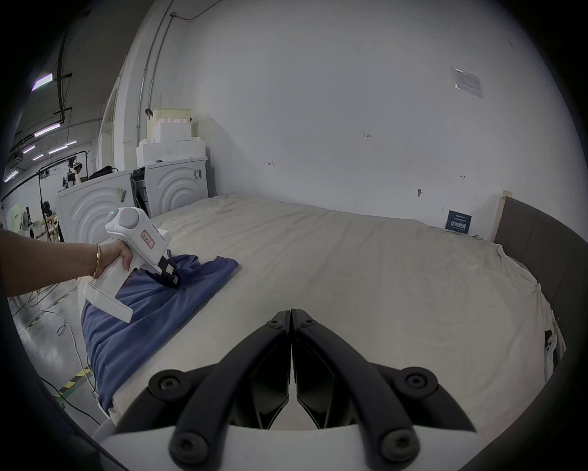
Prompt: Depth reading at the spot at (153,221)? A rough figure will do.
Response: 743 mm.

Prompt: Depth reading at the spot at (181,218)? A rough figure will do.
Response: 791 mm.

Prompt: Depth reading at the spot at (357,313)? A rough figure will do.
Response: 306 mm.

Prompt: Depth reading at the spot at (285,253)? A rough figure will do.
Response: 511 mm.

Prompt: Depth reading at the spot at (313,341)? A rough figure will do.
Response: 70 mm.

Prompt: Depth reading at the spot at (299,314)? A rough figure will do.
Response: 98 mm.

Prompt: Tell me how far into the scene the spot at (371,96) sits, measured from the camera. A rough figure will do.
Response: 716 mm.

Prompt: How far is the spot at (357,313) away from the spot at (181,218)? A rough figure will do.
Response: 899 mm.

